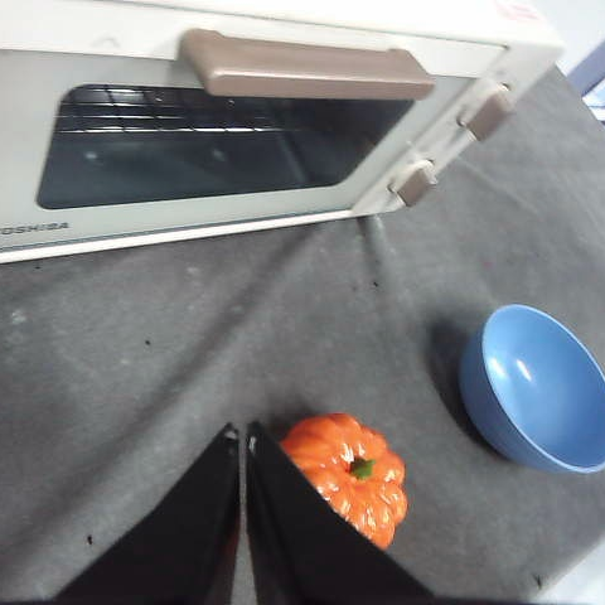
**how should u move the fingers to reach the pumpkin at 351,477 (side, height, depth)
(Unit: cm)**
6.3 centimeters to the right / 14.3 centimeters down / 16.6 centimeters forward

